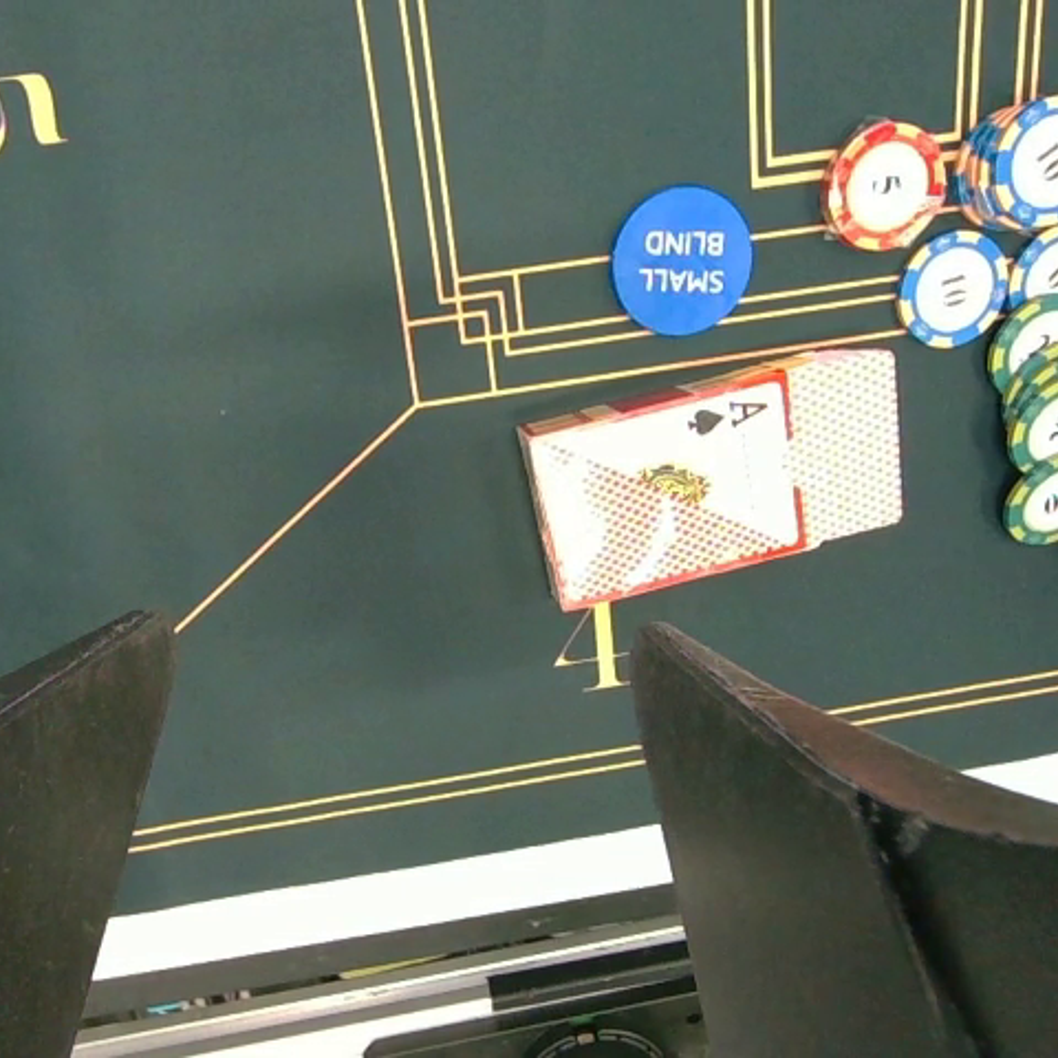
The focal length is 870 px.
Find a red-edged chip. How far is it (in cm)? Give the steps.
Position in the image: (884, 186)
Opposite edges: (883, 122), (883, 250)
Span in pixels = 250 - 122 = 128 px
Actual span ~ 4.0 cm
Depth = focal length * actual span / span in pixels = 870 * 4.0 / 128 = 27.2 cm
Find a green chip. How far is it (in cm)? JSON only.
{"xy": [1052, 501], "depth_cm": 32.5}
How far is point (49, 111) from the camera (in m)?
0.265
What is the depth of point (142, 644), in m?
0.137
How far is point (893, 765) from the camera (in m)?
0.085
